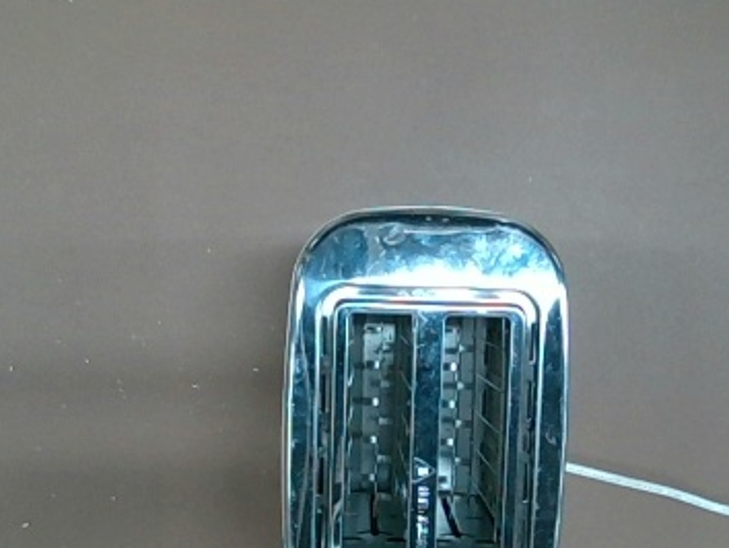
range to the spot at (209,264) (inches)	24
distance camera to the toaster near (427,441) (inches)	17
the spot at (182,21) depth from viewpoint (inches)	24
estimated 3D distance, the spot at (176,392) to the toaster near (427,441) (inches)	10
